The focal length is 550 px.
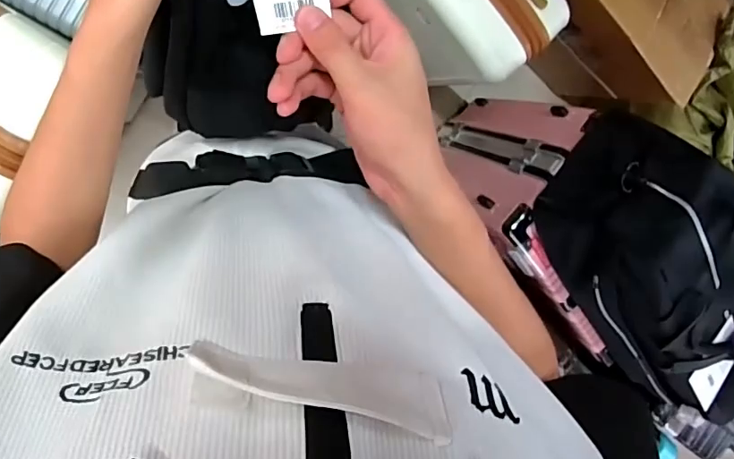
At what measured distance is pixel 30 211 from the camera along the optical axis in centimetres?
28.2

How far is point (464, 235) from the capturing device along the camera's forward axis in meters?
0.33

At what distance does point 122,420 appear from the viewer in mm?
190

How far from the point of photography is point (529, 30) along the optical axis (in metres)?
0.97

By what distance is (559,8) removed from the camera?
38.82 inches

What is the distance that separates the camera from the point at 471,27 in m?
0.95

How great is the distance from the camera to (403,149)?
0.31 m

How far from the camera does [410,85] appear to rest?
30.1 centimetres

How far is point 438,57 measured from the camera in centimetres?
106.8

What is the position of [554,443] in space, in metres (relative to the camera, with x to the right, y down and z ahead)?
(0.099, 0.101, 0.248)
